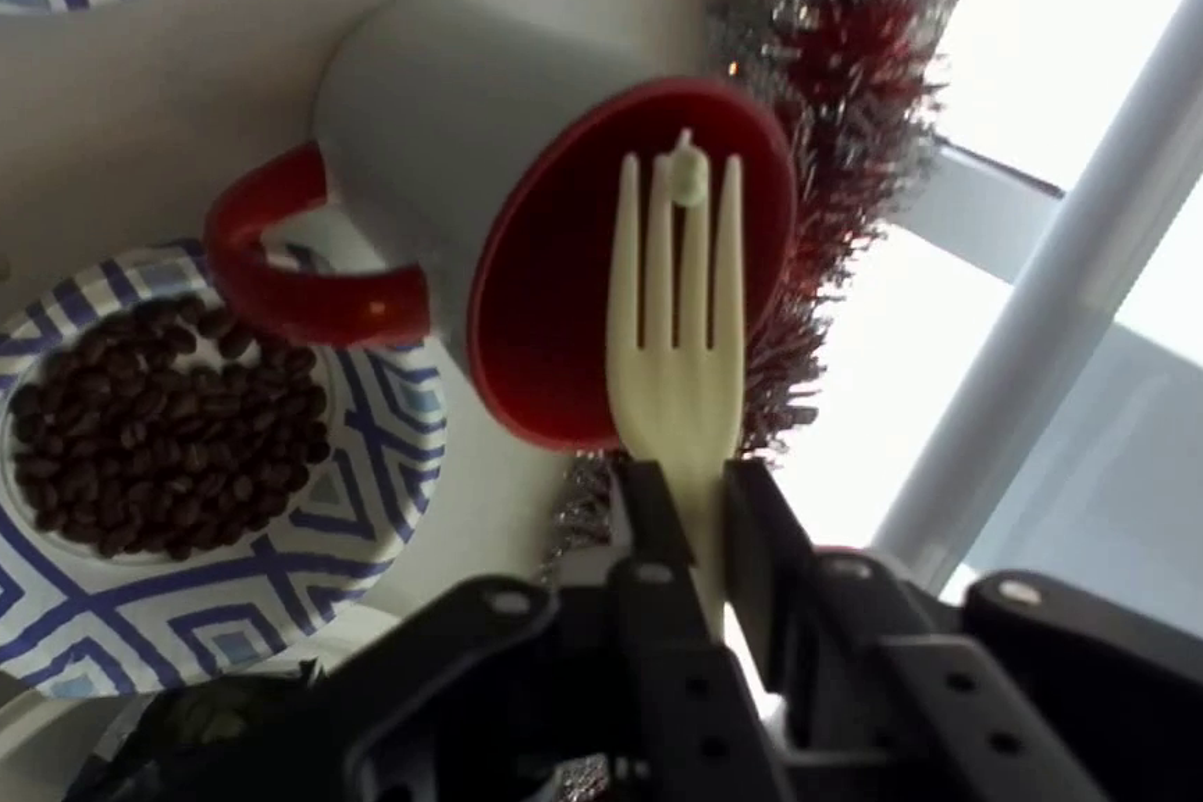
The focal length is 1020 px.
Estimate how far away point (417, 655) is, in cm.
10.9
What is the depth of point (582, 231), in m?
0.237
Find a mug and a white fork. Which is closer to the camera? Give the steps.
Mug: pixel (452, 110), depth ≈ 21.9 cm
White fork: pixel (679, 409), depth ≈ 16.9 cm
Comparison: 16.9 < 21.9
Closer to the camera: white fork
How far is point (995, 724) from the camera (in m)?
0.092
